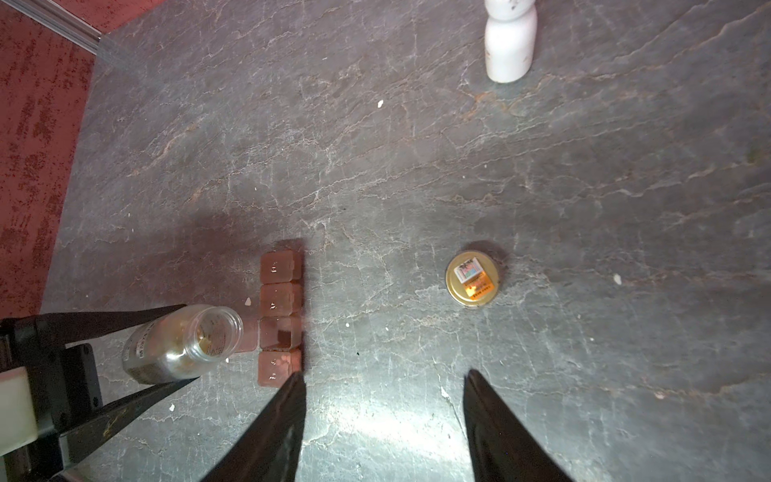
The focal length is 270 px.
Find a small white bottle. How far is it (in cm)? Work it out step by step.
Location: (510, 45)
Endpoints: (484, 41), (535, 41)
Size in the image = 535 - 484 = 51 px
True size ≈ 3.4 cm
Depth = focal length * true size / size in the image = 270 * 3.4 / 51 = 18.0 cm
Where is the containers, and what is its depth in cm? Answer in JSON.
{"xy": [280, 323], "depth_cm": 24.9}
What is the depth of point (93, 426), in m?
0.181
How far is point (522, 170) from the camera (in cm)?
20.9
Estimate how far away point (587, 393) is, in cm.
17.4
